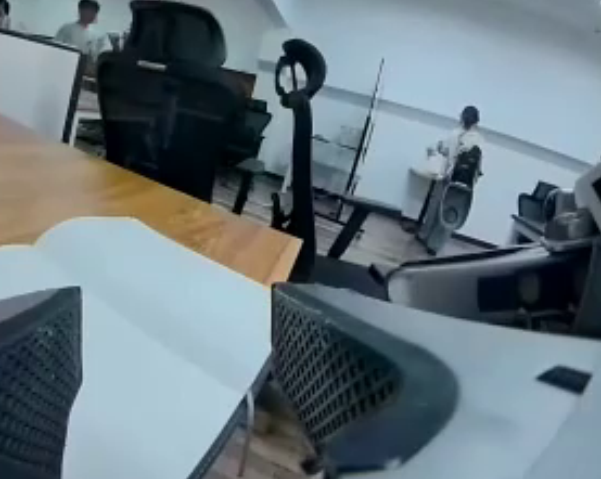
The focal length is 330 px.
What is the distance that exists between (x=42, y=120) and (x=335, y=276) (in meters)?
1.20

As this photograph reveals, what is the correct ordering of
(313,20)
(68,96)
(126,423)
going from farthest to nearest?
(313,20) > (68,96) > (126,423)

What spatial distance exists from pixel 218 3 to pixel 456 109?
363.4cm

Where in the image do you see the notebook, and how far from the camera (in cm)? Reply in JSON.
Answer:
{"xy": [135, 306], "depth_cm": 22.7}

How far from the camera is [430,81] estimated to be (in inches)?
164.01

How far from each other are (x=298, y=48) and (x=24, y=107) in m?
0.95

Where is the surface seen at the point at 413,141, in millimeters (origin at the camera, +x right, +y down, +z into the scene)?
(1554, -1216, 4471)

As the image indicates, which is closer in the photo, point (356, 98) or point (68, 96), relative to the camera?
point (68, 96)

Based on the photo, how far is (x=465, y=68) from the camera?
13.429 feet

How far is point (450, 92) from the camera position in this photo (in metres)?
4.21

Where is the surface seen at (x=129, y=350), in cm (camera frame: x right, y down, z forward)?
(-10.2, 7.7, 19.6)

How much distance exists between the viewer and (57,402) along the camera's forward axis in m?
0.07

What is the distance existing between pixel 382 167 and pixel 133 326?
4655 mm

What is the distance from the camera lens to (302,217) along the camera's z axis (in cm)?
87.7

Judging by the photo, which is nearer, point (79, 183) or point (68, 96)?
point (79, 183)

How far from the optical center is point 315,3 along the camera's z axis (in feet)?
12.56

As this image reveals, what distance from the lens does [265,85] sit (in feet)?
13.73

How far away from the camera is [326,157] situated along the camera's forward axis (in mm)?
4372
